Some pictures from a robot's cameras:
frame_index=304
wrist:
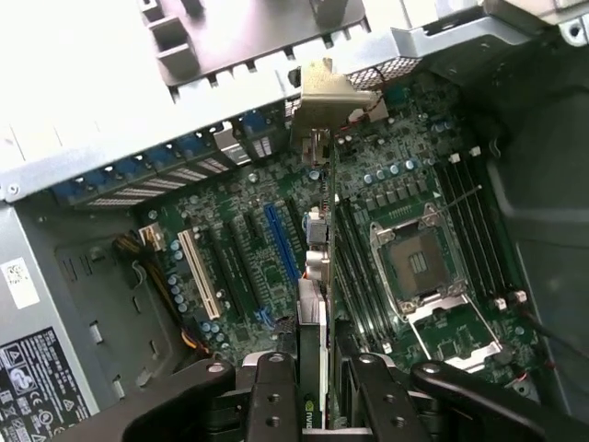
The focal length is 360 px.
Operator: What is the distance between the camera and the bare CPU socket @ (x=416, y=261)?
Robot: 13.8 inches or so.
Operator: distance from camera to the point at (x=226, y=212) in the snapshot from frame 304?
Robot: Its depth is about 13.5 inches.
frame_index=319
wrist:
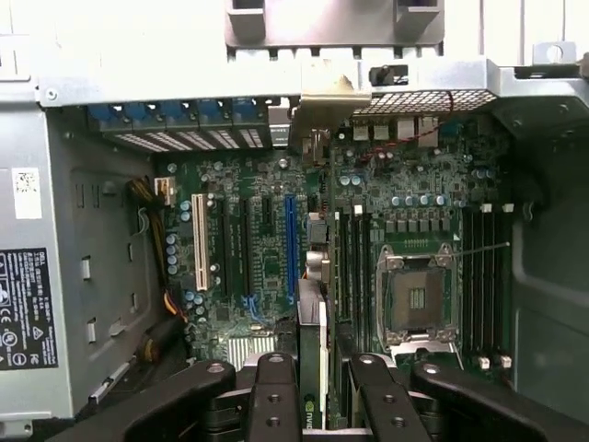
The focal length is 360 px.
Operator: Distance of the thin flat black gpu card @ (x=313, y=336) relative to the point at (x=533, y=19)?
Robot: I get 15.5 inches.
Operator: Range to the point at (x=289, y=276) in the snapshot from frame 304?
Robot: The depth is 13.4 inches.
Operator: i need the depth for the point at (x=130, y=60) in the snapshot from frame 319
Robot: Close to 13.3 inches.
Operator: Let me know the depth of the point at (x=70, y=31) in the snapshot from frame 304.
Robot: Depth: 13.7 inches.
